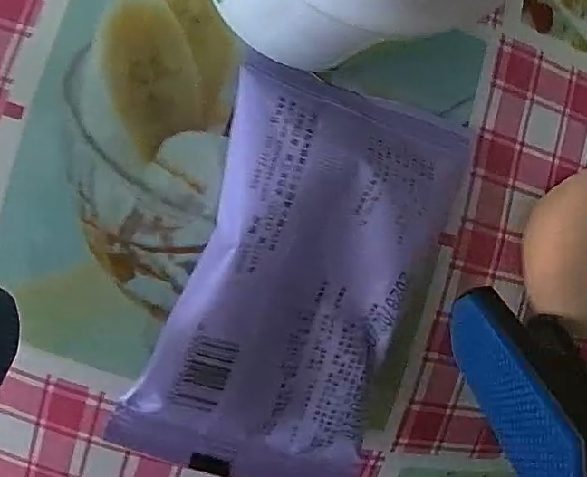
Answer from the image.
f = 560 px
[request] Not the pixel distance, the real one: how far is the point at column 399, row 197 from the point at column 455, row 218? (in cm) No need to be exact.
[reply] Approximately 3 centimeters.
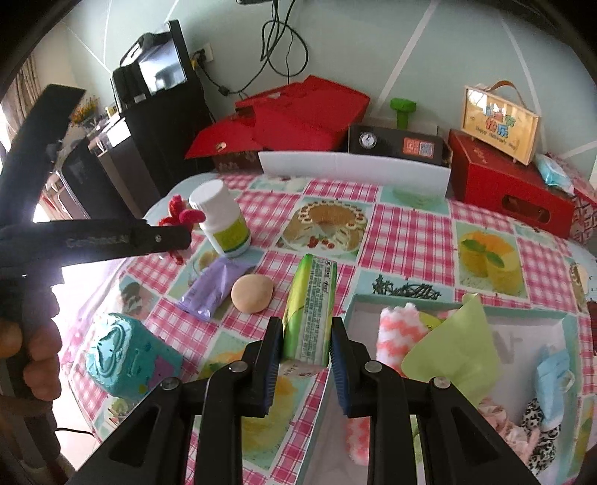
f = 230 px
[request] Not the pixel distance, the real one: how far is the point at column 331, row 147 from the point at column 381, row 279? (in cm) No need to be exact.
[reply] Approximately 29 centimeters.
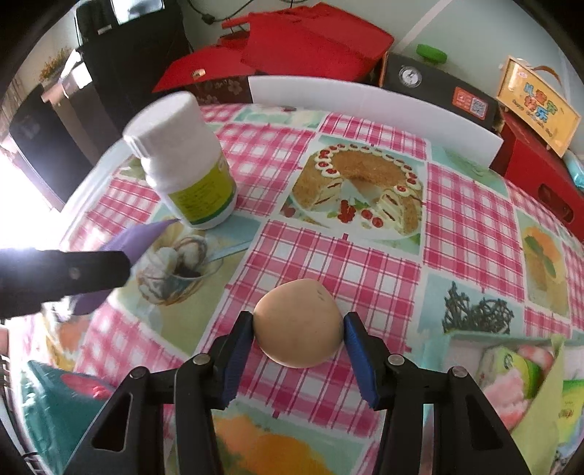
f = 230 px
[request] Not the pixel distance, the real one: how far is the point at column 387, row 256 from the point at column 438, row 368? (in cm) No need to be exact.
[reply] Approximately 9 centimeters.
